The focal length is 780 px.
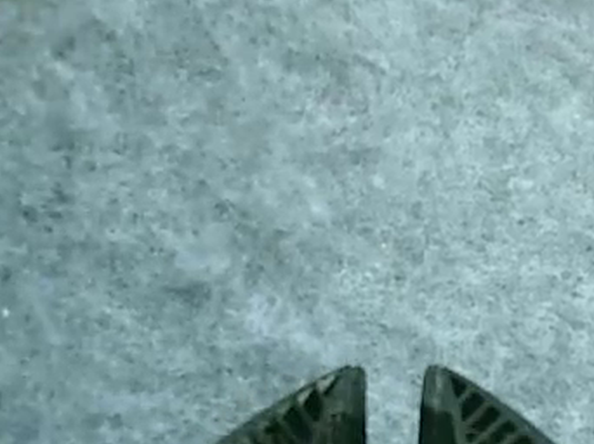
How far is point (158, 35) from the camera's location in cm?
16.6

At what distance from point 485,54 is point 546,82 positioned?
0.015 meters

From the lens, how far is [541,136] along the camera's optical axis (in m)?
0.170

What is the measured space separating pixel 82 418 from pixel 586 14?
140 mm

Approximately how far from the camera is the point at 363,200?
16.0cm

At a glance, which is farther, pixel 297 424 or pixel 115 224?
pixel 115 224

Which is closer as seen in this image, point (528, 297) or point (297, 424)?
point (297, 424)

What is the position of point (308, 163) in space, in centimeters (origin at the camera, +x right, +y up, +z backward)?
(0.2, 1.2, -16.1)

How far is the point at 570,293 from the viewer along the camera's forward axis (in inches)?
6.26

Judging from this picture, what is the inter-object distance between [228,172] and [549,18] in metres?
0.085

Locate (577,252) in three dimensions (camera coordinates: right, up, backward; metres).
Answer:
(0.060, -0.006, -0.162)

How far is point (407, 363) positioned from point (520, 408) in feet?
0.081

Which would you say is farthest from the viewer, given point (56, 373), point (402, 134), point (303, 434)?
point (402, 134)

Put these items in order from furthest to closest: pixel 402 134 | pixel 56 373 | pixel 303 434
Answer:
pixel 402 134 > pixel 56 373 > pixel 303 434

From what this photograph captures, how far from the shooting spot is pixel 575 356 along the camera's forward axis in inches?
6.10

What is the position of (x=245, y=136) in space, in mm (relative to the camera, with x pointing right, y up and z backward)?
(-10, 17, -161)

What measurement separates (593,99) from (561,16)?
0.072 ft

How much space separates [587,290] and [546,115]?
4.1 cm

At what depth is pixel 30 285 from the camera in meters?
0.149

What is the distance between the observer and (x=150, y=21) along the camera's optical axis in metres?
0.167

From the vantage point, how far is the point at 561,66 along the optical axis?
17.6cm

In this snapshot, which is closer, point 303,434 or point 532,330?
point 303,434

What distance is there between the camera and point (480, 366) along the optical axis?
0.501 ft
